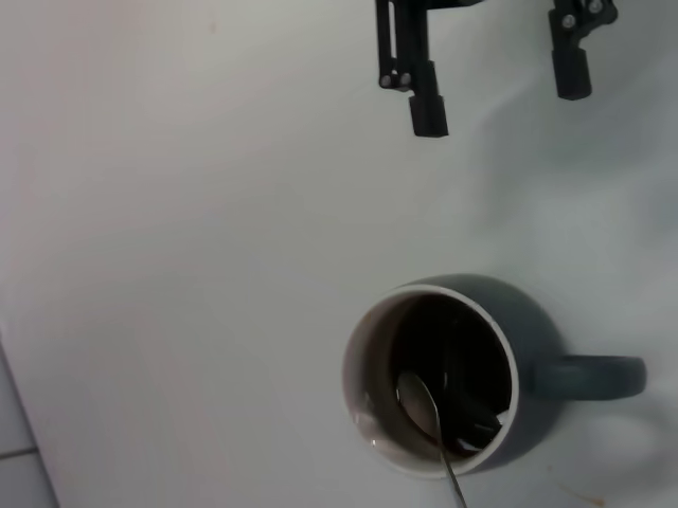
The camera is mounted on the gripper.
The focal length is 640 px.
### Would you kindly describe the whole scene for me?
A mug with a grey outside and a pale inside sits on a light, smooth surface, with dark contents and a spoon resting in it. The black tips of a gripper reach in from the top edge. Part of a tiled area shows at the lower left.

### Distance of the spoon bowl at pixel (418, 397) from the lens? Give it in cm.
33.0

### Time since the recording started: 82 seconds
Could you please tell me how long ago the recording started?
82 seconds ago

### Pick the farther one: the spot at pixel (385, 352) or the spot at pixel (82, 340).
spot at pixel (82, 340)

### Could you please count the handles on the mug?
Just one

### Estimate depth: the spot at pixel (227, 204). Give it in cm.
43.1

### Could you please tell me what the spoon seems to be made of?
Shiny metal

### how far away is the spot at pixel (360, 235) from the camera in this shot
Give it in cm.
38.0

